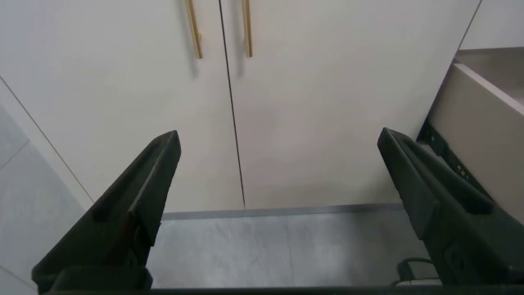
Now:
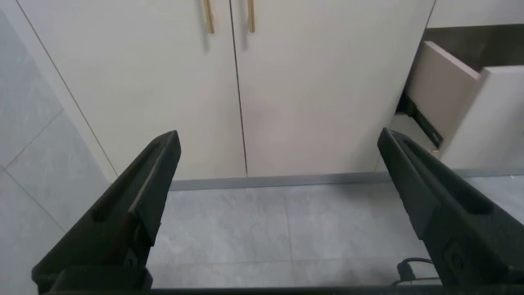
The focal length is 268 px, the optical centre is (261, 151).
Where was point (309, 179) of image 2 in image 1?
[313, 207]
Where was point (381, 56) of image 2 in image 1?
[404, 82]
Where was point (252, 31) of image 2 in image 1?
[249, 56]
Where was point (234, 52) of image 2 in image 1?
[228, 78]
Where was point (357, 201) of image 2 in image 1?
[367, 233]
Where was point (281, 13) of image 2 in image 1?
[285, 33]
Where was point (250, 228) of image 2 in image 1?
[248, 266]
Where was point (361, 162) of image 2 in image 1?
[373, 193]
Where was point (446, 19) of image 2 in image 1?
[485, 39]
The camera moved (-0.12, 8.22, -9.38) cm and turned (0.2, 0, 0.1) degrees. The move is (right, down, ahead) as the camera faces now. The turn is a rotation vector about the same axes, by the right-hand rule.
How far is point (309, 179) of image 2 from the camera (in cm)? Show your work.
Match in image 1: (313, 207)
Lens distortion: small
Corrected for the turn = (313, 207) rotated by (-0.2, 0, -0.1) degrees = (313, 208)
Shift in y = 208 - 179 = 29 px
Pixels from centre = 208 - 151 = 57 px
Depth = (focal length · move down - pixels from centre · move ahead) / shift = (268 · 8.22 - 57 · (-9.38)) / 29 = (2202.96 - (-534.66)) / 29 = 2737.62 / 29 = 94.4 cm
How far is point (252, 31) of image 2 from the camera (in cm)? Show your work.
Match in image 1: (249, 56)
Lens distortion: small
Corrected for the turn = (249, 56) rotated by (-0.2, 0, -0.1) degrees = (249, 57)
Shift in y = 57 - 31 = 26 px
Pixels from centre = 57 - 151 = -94 px
Depth = (focal length · move down - pixels from centre · move ahead) / shift = (268 · 8.22 - (-94) · (-9.38)) / 26 = (2202.96 - 881.72) / 26 = 1321.24 / 26 = 50.8 cm
